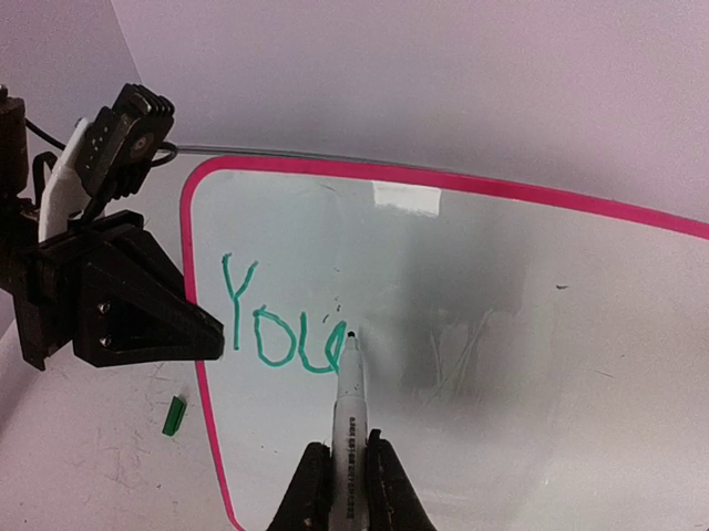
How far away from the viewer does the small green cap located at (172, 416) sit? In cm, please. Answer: 34.3
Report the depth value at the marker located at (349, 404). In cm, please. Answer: 10.7
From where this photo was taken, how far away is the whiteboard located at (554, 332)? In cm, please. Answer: 14.0
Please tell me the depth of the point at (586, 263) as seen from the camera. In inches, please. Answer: 5.0
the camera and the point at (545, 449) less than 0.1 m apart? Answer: nope
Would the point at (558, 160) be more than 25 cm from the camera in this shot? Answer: yep
